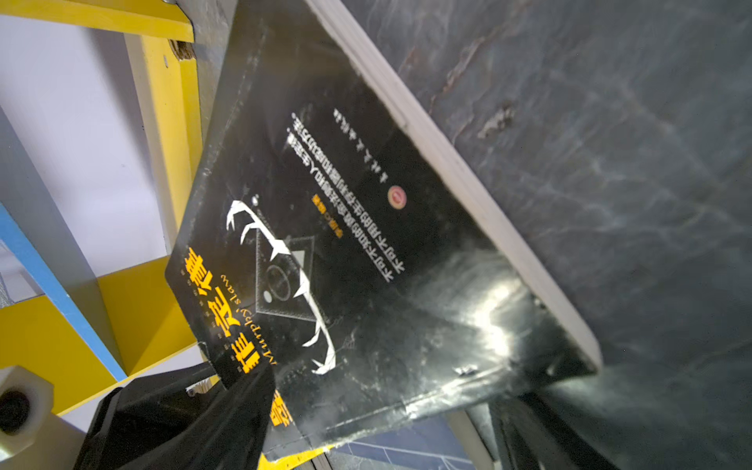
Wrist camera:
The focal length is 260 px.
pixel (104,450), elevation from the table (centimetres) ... 11
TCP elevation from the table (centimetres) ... 3
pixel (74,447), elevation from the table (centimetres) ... 12
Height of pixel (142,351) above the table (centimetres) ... 8
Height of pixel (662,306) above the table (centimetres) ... 0
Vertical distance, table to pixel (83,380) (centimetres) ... 15
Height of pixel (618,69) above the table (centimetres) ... 0
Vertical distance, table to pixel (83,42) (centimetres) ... 2
